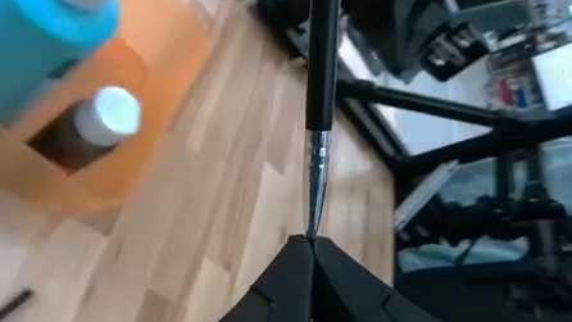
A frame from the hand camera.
Input: From point <40, 72>, how far is point <489, 228>? Measure in cm.
Output: Roughly 86.7 centimeters.
Input: Can you measure point <84, 163> to point <271, 48>? Measure in cm.
Output: Roughly 36.8 centimeters.
Input: Of point <295, 220> and point <40, 72>, which is a longer way from the camera?
Output: Point <295, 220>.
Input: Which is at less depth: point <485, 112> or point <84, 163>?
Output: Point <84, 163>.
Input: Order point <271, 48> and point <489, 228> by distance to the camera: which is closest?
Output: Point <271, 48>.
Input: Estimate the camera's range to point <459, 105>. Measure in cm.
Output: Roughly 65.4 centimeters.
Input: dist point <485, 112> to point <295, 220>? Measure in cm.
Output: Roughly 36.9 centimeters.
